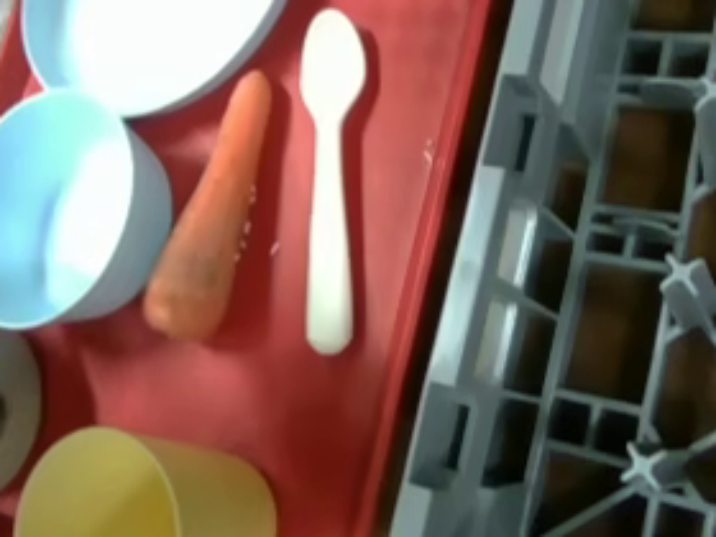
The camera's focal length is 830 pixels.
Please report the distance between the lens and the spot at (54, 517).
about 320 mm

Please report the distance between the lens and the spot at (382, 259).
about 363 mm

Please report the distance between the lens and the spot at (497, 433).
about 282 mm

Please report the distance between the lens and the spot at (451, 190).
about 349 mm

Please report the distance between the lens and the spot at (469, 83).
about 349 mm

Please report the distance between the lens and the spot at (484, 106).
about 356 mm

